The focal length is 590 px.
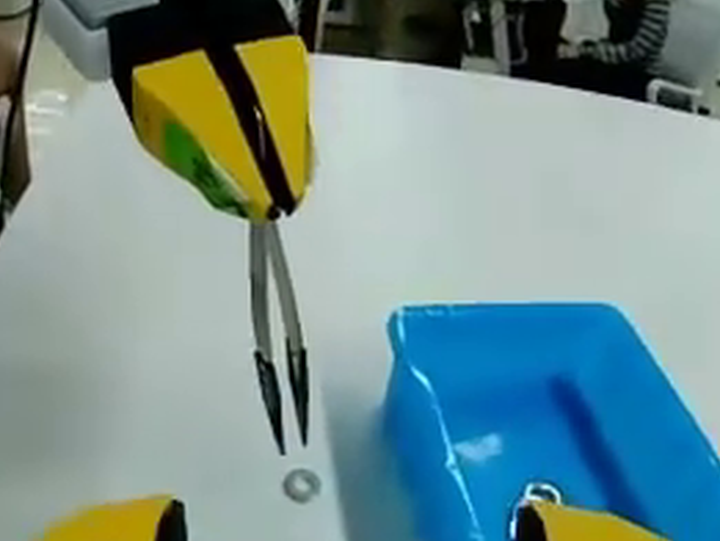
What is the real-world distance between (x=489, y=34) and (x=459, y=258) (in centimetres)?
215.8

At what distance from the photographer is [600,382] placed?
0.902 ft

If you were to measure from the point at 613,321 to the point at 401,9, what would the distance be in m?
2.803

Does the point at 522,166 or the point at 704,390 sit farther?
the point at 522,166

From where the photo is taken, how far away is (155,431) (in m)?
0.237

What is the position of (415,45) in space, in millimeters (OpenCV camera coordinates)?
(280, -1135, 2786)

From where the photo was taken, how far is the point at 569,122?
662 mm

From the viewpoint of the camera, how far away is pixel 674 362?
328mm

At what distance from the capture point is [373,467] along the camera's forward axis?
24.4cm

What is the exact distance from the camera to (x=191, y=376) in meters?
0.268

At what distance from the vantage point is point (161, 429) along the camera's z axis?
0.240 m

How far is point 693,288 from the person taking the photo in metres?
0.403

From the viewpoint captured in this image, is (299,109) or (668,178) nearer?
(299,109)

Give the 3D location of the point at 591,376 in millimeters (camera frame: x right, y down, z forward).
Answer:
(119, 56, 281)

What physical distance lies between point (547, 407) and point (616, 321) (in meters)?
0.056

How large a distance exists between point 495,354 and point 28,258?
271mm

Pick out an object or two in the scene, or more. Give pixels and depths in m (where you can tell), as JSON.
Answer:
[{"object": "washer", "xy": [302, 487], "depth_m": 0.229}, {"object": "tweezers", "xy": [277, 321]}, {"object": "container", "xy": [657, 431], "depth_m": 0.232}]

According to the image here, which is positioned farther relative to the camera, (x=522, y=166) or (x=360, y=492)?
(x=522, y=166)
